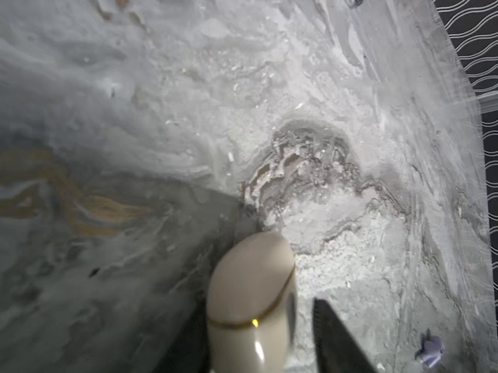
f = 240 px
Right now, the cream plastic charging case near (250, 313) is 3.3 cm from the gripper tips.
